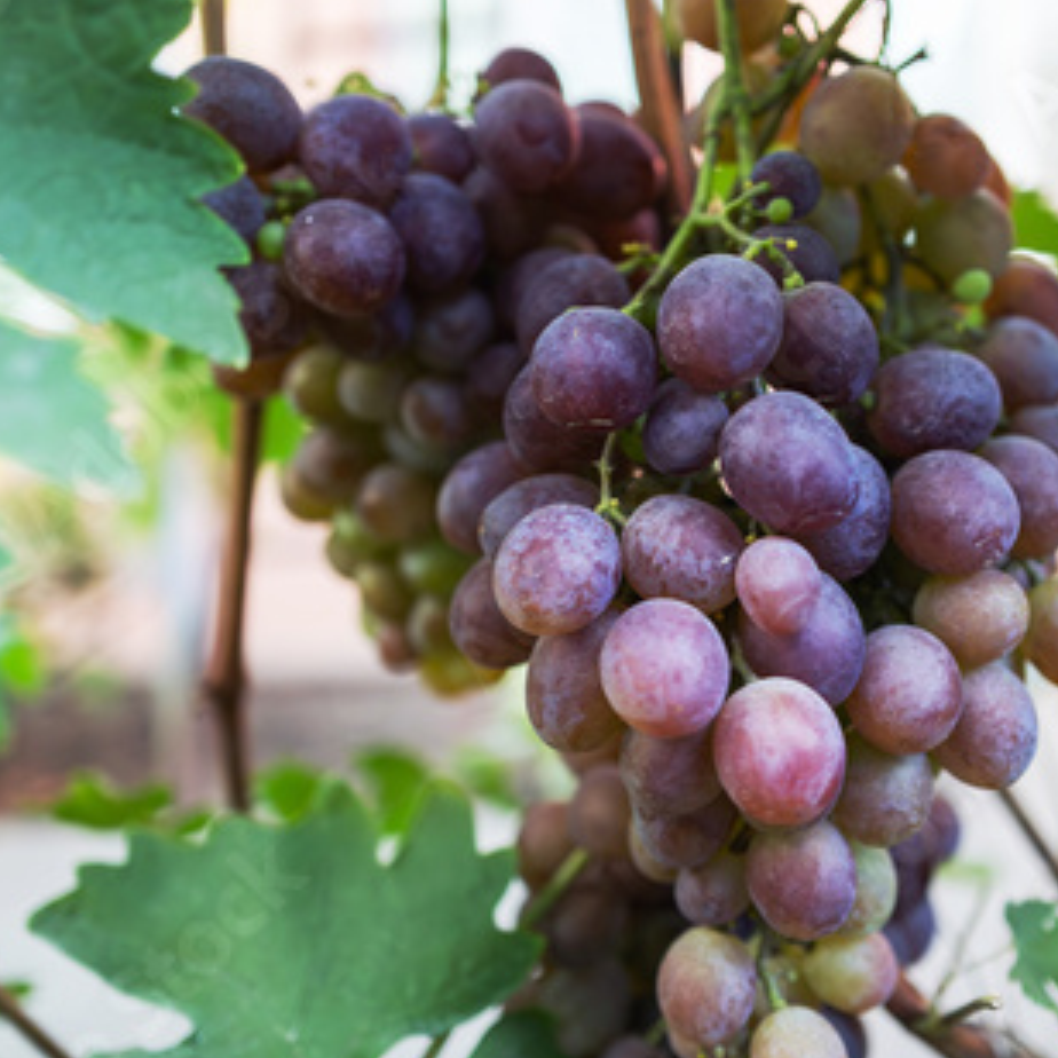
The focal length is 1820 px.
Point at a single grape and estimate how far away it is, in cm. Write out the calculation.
Position in the image: (781, 753)
Edges: (757, 681), (802, 822)
Size in the image = sqrt((802 - 757)**2 + (822 - 681)**2) = 148 px
Actual size ~ 2.0 cm
Distance = focal length * actual size / size in the image = 1820 * 2.0 / 148 = 24.6 cm
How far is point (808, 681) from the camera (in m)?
0.26
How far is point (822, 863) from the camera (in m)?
0.26
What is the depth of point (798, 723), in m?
0.25
